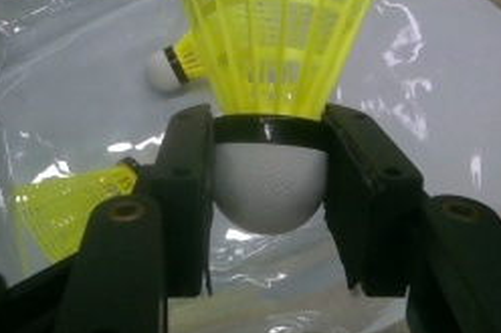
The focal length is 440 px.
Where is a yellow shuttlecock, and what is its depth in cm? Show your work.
Location: (174, 67)
Opposite edges: (166, 47), (182, 84)
Apparent size = √((182 - 166)² + (84 - 47)²) = 40 px
Physical size ≈ 2.5 cm
Distance = focal length · physical size / apparent size = 440 · 2.5 / 40 = 27.5 cm
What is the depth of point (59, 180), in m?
0.245
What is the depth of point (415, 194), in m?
0.075
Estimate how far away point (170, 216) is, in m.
0.076
